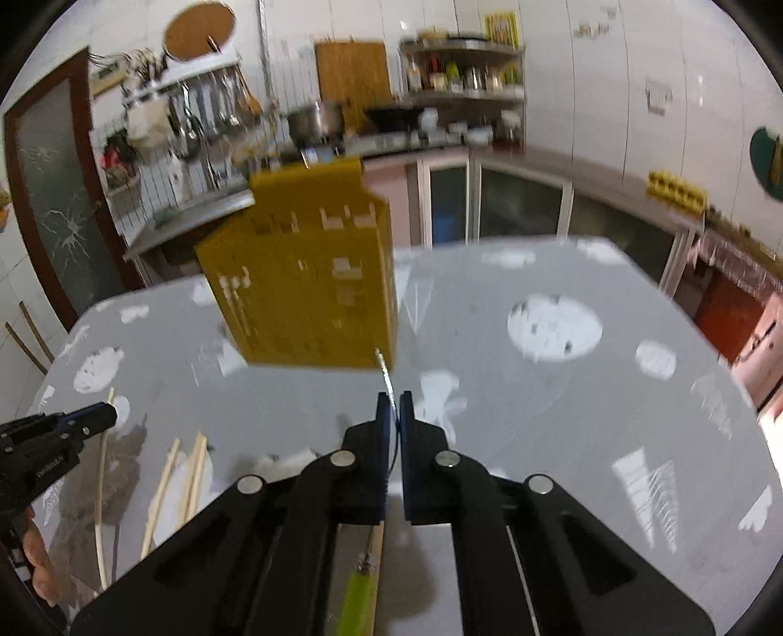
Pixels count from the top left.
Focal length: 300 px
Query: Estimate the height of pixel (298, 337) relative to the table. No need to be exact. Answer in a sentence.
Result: It's 34 millimetres up.
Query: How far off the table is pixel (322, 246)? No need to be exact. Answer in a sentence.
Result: It's 117 millimetres up.
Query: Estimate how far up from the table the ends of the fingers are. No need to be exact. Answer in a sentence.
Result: I'd estimate 89 millimetres.
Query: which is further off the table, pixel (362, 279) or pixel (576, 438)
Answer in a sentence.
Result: Pixel (362, 279) is higher.
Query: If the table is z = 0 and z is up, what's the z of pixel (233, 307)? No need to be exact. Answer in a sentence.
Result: Its height is 68 millimetres.
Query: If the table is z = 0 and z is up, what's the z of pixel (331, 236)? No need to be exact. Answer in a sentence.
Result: Its height is 123 millimetres.
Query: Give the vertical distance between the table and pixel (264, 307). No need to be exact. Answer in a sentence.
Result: Its height is 67 millimetres.
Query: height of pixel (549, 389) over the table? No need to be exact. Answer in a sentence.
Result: Its height is 0 millimetres.
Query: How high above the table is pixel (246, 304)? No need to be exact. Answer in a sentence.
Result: It's 71 millimetres up.
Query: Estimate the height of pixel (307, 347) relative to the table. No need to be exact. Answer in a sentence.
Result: Its height is 23 millimetres.
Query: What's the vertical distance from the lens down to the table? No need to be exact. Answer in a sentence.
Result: It's 200 millimetres up.
